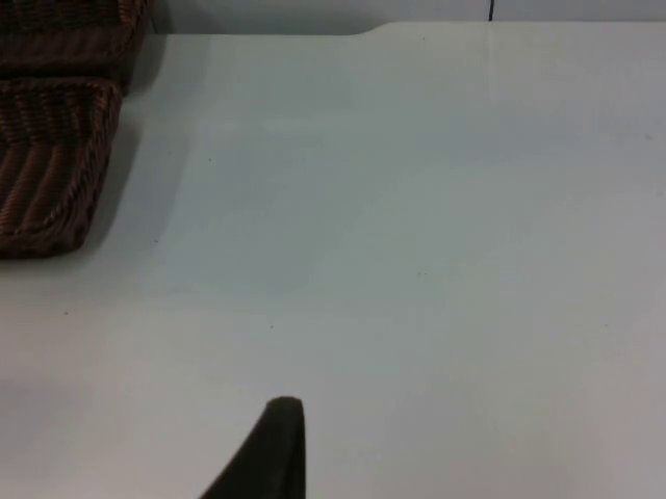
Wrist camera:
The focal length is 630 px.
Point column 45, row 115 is 1.5 inches above the tabletop.
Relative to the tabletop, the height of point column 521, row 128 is 0.0 inches.
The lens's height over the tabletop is 15.1 inches.
